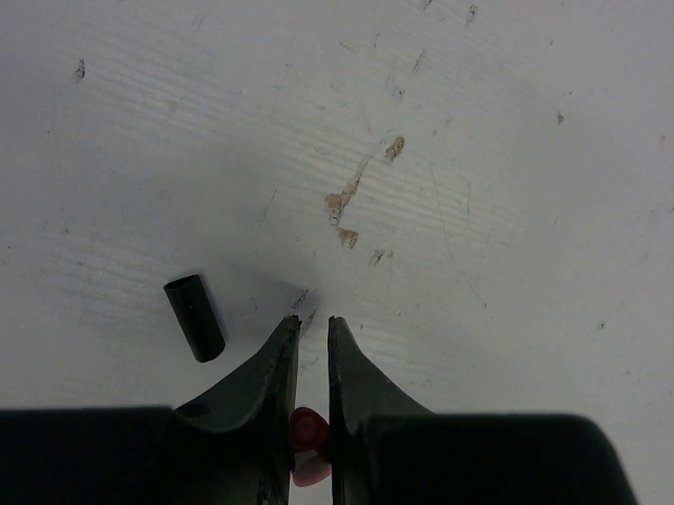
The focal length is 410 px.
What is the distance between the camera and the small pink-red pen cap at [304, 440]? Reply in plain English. The camera sees the small pink-red pen cap at [304, 440] at a depth of 3.9 inches.
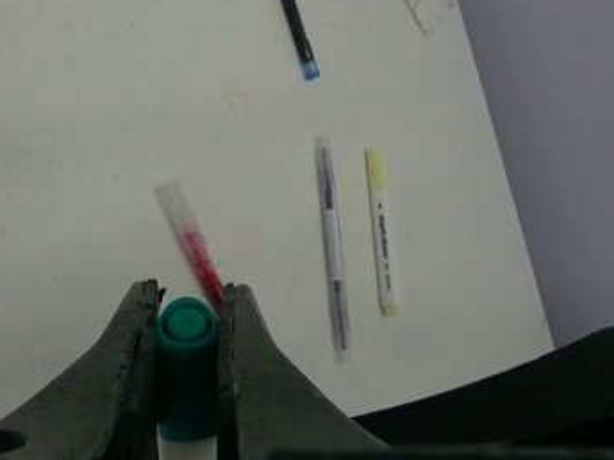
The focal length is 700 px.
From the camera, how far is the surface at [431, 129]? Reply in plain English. The surface at [431, 129] is at a depth of 24.1 inches.
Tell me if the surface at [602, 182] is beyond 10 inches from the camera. Yes.
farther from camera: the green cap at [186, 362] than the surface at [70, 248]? No.
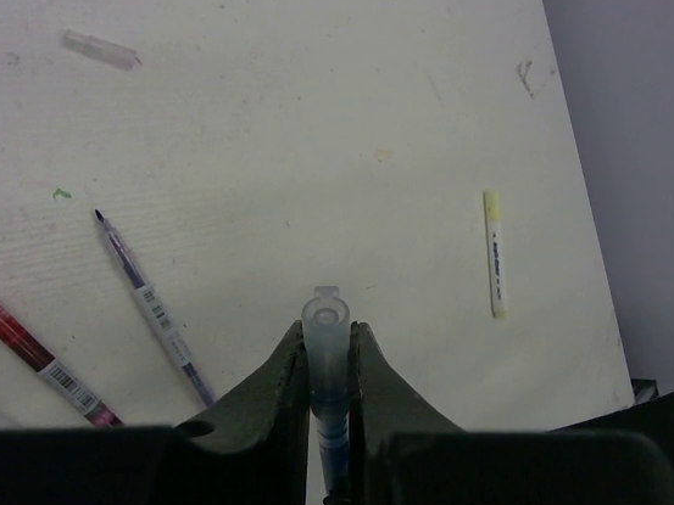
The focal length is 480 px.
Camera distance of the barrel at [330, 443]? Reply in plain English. The estimated depth of the barrel at [330, 443] from the camera is 5.6 inches.
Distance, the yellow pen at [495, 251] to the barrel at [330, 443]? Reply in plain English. Between the yellow pen at [495, 251] and the barrel at [330, 443], the distance is 14.1 inches.
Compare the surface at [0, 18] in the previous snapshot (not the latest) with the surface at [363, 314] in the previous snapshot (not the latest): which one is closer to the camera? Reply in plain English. From the camera's viewpoint, the closer of the surface at [0, 18] in the previous snapshot (not the latest) and the surface at [363, 314] in the previous snapshot (not the latest) is the surface at [0, 18] in the previous snapshot (not the latest).
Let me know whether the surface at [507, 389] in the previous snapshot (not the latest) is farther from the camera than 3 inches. Yes.
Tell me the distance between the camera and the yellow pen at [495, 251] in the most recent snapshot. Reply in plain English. Looking through the camera, the yellow pen at [495, 251] in the most recent snapshot is about 18.0 inches away.
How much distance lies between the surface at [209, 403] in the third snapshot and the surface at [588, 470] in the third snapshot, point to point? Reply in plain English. As the crow flies, the surface at [209, 403] in the third snapshot to the surface at [588, 470] in the third snapshot is 10.4 inches.
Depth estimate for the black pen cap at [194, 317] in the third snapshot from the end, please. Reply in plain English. The black pen cap at [194, 317] in the third snapshot from the end lies at roughly 5.8 inches from the camera.
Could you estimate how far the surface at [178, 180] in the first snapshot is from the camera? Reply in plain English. From the lens, the surface at [178, 180] in the first snapshot is about 5.5 inches away.
